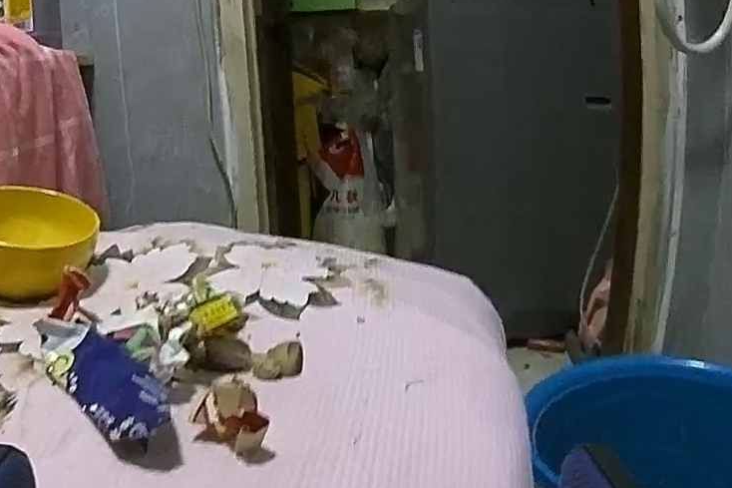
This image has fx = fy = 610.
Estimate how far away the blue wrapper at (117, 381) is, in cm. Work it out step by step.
Real size ≈ 4.3 cm
Opposite edges: (84, 412), (138, 362)
Size in pixels = √((138 − 84)² + (412 − 362)²) = 74 px
Distance from the camera = focal length × real size / size in pixels = 610 × 4.3 / 74 = 35.4 cm
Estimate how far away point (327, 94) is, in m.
1.813
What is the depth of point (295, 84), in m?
1.778
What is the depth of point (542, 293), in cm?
137.6
